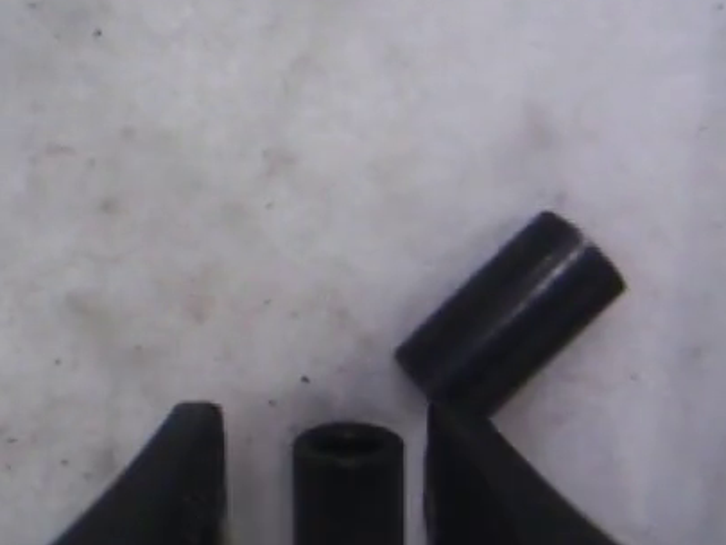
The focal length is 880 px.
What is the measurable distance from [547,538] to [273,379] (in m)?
0.07

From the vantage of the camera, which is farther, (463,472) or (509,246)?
(509,246)

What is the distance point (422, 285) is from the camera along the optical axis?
15.1 centimetres

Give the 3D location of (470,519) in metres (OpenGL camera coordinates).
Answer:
(0.011, -0.026, -0.096)

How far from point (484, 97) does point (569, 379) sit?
0.05 metres

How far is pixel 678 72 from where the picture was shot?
15.0cm

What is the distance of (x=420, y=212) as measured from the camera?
0.488 ft

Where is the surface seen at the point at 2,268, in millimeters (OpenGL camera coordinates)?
(-59, 1, -142)

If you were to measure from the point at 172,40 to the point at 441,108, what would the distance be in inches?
1.80

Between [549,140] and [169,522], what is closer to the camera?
[169,522]

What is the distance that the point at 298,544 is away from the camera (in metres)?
0.14

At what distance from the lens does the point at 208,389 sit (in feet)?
0.49

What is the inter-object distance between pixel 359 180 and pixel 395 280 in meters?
0.02

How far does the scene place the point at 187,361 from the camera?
0.15 meters

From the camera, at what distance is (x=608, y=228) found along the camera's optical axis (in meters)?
0.15

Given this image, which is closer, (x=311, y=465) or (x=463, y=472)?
(x=463, y=472)

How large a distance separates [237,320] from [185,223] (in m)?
0.02

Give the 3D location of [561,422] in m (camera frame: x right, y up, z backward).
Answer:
(0.035, -0.026, -0.158)

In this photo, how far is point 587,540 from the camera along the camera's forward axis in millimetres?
84

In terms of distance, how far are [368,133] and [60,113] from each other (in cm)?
5.0

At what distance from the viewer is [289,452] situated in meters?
0.15
